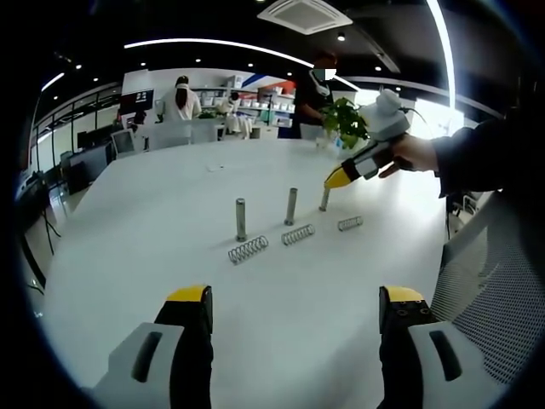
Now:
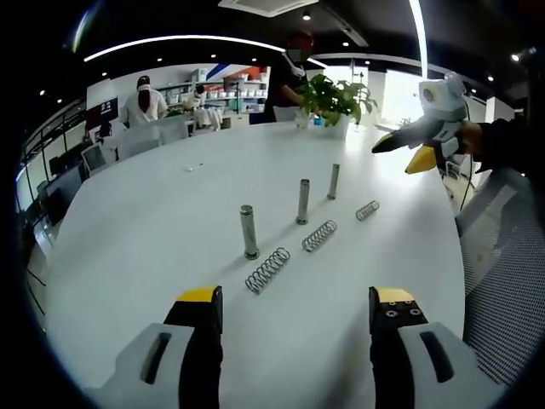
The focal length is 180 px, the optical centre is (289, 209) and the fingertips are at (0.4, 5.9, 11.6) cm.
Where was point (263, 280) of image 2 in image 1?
[242, 255]
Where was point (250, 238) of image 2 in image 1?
[241, 224]
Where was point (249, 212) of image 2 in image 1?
[241, 202]
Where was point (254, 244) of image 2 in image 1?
[243, 230]
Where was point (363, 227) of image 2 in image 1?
[341, 235]
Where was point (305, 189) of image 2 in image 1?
[293, 196]
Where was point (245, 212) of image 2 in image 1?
[239, 202]
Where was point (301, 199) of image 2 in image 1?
[289, 204]
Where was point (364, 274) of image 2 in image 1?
[331, 274]
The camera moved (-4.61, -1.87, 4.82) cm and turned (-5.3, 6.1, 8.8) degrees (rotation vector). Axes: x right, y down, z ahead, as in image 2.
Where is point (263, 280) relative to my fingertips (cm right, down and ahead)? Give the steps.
In image 1: (242, 255)
Lens distortion: small
With the camera's turn undone = (242, 255) rotated by (5.3, -6.1, -8.8) degrees = (229, 247)
Disparity in x = 229 - 263 = -34 px
Pixels from centre = 229 - 289 = -60 px
Depth = (focal length * move right - pixels from centre * move ahead) / disparity = (180 * (-4.61) - (-60) * 4.82) / (-34) = (-829.8 - (-289.2)) / (-34) = -540.6 / (-34) = 15.9 cm
Right of the camera ~ -2.4 cm
Down from the camera ~ 6.7 cm
From the fingertips = (right, down, depth) - fingertips = (-2.4, 6.7, 15.9) - (0.4, 5.9, 11.6) = (-2.8, 0.8, 4.3) cm
If I closed now, would that point be between the fingertips? no
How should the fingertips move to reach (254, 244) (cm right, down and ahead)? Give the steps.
In image 1: (243, 230)
Lens distortion: small
With the camera's turn undone = (243, 230) rotated by (5.3, -6.1, -8.8) degrees = (225, 222)
Disparity in x = 225 - 254 = -29 px
Pixels from centre = 225 - 289 = -64 px
Depth = (focal length * move right - pixels from centre * move ahead) / disparity = (180 * (-4.61) - (-64) * 4.82) / (-29) = (-829.8 - (-308.48)) / (-29) = -521.32 / (-29) = 18.0 cm
Right of the camera ~ -3.6 cm
Down from the camera ~ 3.7 cm
From the fingertips = (right, down, depth) - fingertips = (-3.6, 3.7, 18.0) - (0.4, 5.9, 11.6) = (-4.0, -2.2, 6.4) cm
If I closed now, would that point be between the fingertips? no
